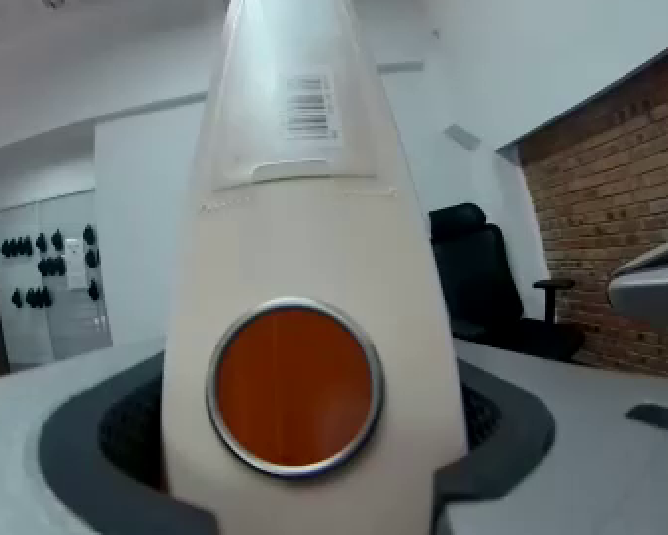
- range the point at (491, 141) to the point at (139, 139) (m): 2.19
- range the point at (538, 50) to the point at (536, 166) (m): 0.67
- range the point at (479, 210) to the point at (54, 212) (m): 4.98
- the point at (139, 139) depth estimate (m): 1.50
- the point at (479, 210) camera range (m): 1.66
- the point at (538, 50) depth (from camera) (m): 1.07
- the point at (66, 245)-the point at (491, 141) closer to camera: point at (491, 141)
- the point at (536, 166) depth (from camera) (m): 1.54
